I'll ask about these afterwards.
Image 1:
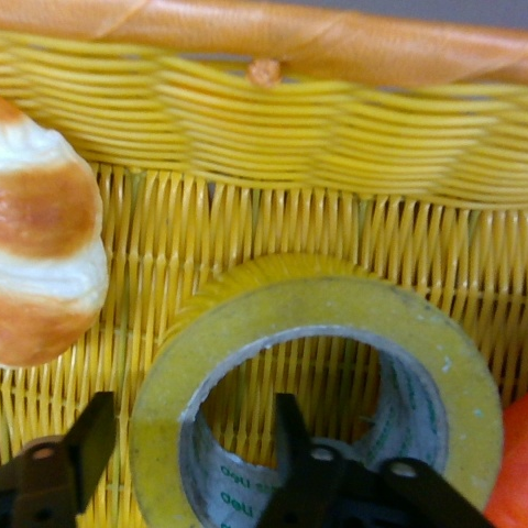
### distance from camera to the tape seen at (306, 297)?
11.8 centimetres.

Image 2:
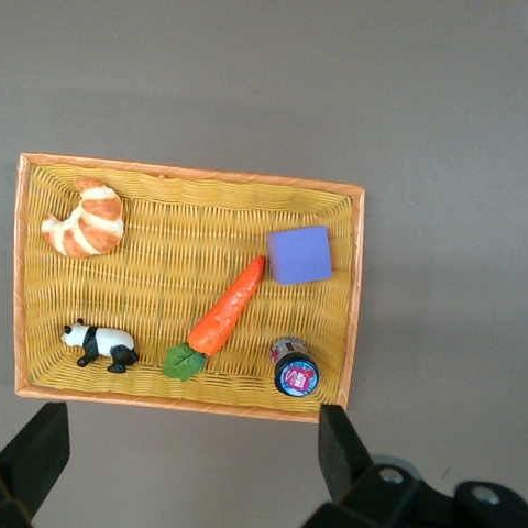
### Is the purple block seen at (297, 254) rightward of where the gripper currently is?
Yes.

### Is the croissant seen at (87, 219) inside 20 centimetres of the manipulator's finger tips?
No.

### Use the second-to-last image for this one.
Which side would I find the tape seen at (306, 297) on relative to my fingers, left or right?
Right.

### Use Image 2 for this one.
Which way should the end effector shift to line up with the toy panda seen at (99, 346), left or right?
Left.

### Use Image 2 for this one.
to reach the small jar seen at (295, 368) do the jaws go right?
Yes.

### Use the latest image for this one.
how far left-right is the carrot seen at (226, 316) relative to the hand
Right 1.7 centimetres.

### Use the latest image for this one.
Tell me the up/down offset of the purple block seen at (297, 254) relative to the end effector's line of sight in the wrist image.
Up 5.0 centimetres.

